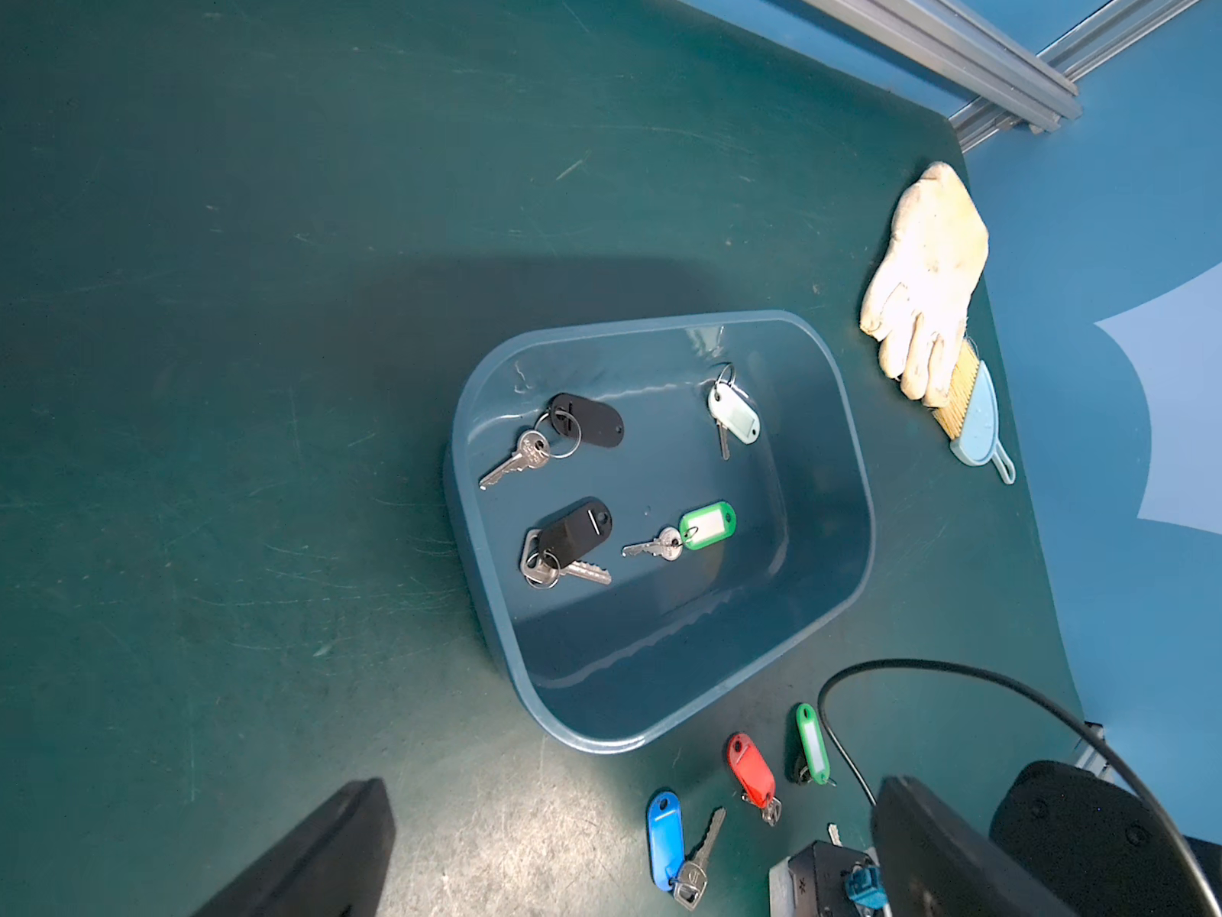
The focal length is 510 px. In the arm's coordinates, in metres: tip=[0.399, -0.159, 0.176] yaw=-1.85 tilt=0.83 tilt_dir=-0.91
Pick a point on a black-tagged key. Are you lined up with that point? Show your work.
Black-tagged key: pixel (598, 418)
Spot straight below the gripper: (436, 657)
Gap right in the image ≈ 0.077 m
Gap up in the image ≈ 0.115 m
Image right, in the arm's axes = (cos(yaw), sin(yaw)) = (cos(-1.85), sin(-1.85)) = (-0.276, -0.961)
Image up, in the arm's axes = (-sin(yaw), cos(yaw)) = (0.961, -0.276)
Move = gap right × image right + gap up × image up = 0.077 × (-0.276, -0.961) + 0.115 × (0.961, -0.276) = (0.089, -0.106) m
Goal = tip + move = (0.399, -0.159) + (0.089, -0.106) = (0.488, -0.265) m
Distance to move = √(0.089² + (-0.106)²) = 0.138 m
Lined up (within 0.02 m)? 0.138 ≥ 0.02, so no
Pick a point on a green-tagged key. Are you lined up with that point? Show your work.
Green-tagged key: pixel (710, 523)
Spot straight below the gripper: (436, 657)
Gap right in the image ≈ 0.158 m
Gap up in the image ≈ 0.064 m
Image right, in the arm's axes = (cos(yaw), sin(yaw)) = (cos(-1.85), sin(-1.85)) = (-0.276, -0.961)
Image up, in the arm's axes = (-sin(yaw), cos(yaw)) = (0.961, -0.276)
Move = gap right × image right + gap up × image up = 0.158 × (-0.276, -0.961) + 0.064 × (0.961, -0.276) = (0.018, -0.170) m
Goal = tip + move = (0.399, -0.159) + (0.018, -0.170) = (0.417, -0.329) m
Distance to move = √(0.018² + (-0.170)²) = 0.171 m
Lined up (within 0.02 m)? 0.171 ≥ 0.02, so no
